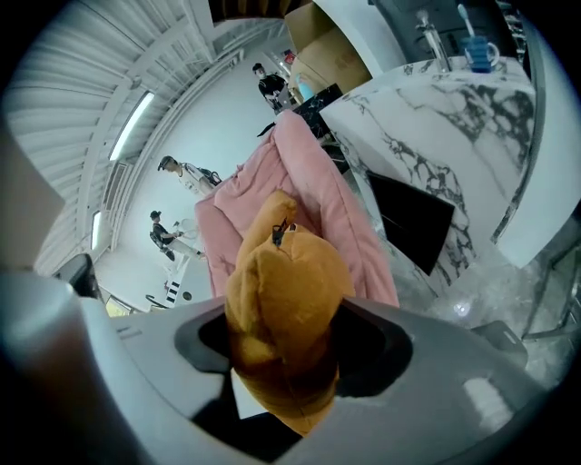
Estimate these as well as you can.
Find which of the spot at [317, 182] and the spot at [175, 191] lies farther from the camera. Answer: the spot at [175, 191]
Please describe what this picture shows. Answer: A tilted wide-angle view shows a gripper at a mustard-yellow fabric item in front of a pink cushioned piece, with a marble-patterned counter to the right and several people wearing caps in the background.
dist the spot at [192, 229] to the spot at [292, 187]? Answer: 3470mm
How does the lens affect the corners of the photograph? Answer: The corners are darkened, and the view has a wide-angle, fisheye appearance.
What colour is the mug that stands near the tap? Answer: The mug is blue.
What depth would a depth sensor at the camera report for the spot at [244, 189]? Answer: 504mm
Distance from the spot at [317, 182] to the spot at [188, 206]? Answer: 3615mm
